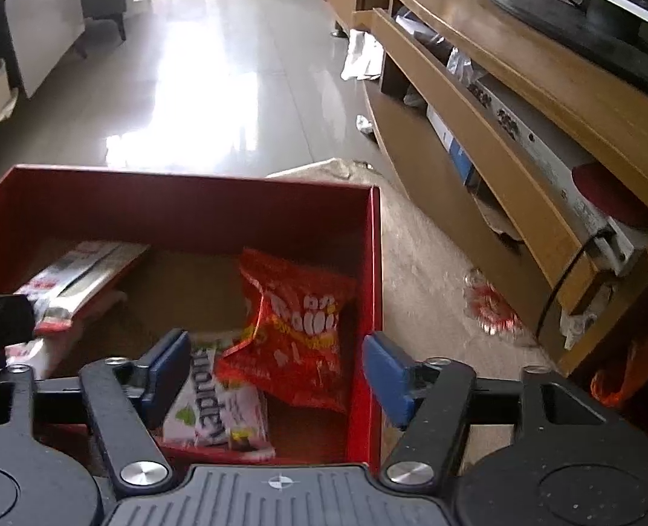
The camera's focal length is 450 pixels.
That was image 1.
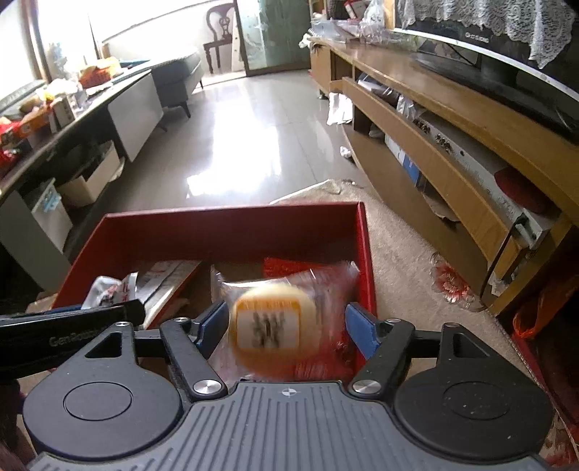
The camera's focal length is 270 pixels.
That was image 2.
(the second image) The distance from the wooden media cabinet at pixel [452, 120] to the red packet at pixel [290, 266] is 0.263 meters.
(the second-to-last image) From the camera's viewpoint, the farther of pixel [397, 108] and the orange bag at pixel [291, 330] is pixel [397, 108].
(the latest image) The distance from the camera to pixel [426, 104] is 0.297 meters.
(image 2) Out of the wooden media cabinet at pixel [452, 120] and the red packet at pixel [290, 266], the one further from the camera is the wooden media cabinet.
